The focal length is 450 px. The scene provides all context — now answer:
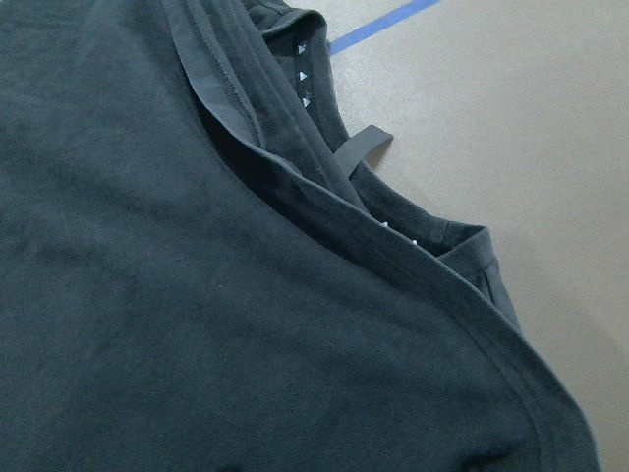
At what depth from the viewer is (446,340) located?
0.687 ft

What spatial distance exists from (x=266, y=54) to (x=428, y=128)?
108 millimetres

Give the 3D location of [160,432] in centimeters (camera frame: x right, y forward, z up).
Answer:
(-7.6, 22.3, -9.7)

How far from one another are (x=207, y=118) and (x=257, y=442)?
0.576 ft

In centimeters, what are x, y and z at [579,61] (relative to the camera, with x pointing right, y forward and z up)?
(15.6, 26.8, 10.2)

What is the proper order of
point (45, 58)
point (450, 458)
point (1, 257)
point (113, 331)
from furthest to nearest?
1. point (45, 58)
2. point (1, 257)
3. point (113, 331)
4. point (450, 458)

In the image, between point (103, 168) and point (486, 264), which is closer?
point (486, 264)

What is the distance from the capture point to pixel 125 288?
24.6 centimetres

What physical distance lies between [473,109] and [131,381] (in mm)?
241

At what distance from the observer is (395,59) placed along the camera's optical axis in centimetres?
28.7

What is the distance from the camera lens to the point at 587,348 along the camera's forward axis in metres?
0.216

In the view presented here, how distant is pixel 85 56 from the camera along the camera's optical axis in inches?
12.02

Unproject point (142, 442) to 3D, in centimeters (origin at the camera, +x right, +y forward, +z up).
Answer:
(-8.5, 22.2, -10.2)

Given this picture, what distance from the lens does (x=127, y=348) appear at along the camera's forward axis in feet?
0.779

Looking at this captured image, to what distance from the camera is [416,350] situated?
0.698 feet

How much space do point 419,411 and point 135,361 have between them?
0.472ft

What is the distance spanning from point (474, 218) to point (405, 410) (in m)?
0.106

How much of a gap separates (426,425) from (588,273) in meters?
0.112

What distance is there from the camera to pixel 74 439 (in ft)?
0.740

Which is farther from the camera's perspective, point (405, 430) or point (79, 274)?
point (79, 274)

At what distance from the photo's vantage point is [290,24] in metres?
0.291

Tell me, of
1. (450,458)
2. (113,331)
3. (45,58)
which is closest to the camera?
(450,458)

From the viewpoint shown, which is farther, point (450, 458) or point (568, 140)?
point (568, 140)
